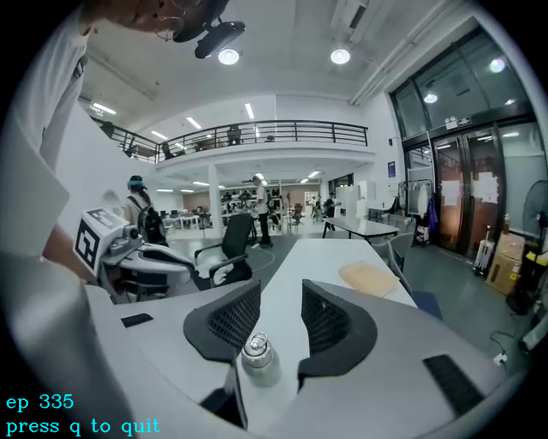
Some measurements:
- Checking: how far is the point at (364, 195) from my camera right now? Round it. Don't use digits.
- three hundred seventy-two centimetres
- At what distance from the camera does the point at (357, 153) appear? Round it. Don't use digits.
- three hundred fifty centimetres
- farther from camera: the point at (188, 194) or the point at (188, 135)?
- the point at (188, 194)
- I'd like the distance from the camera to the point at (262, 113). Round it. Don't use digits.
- three hundred fifty-nine centimetres
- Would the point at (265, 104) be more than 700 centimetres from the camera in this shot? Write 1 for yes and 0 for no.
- 0
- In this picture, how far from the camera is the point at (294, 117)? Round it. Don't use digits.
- three hundred fifty-five centimetres
